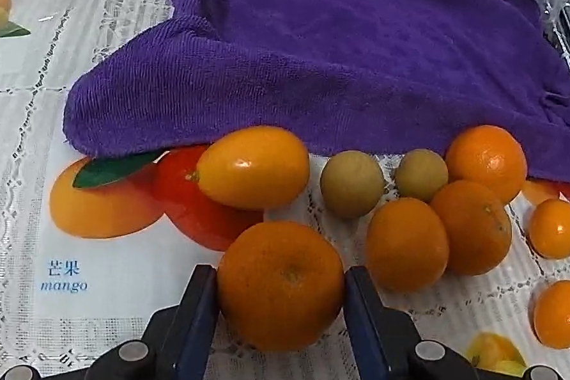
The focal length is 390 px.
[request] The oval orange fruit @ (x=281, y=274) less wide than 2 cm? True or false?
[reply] False.
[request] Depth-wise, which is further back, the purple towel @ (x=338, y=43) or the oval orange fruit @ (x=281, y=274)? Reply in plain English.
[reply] Of the purple towel @ (x=338, y=43) and the oval orange fruit @ (x=281, y=274), the more distant from the viewpoint is the purple towel.
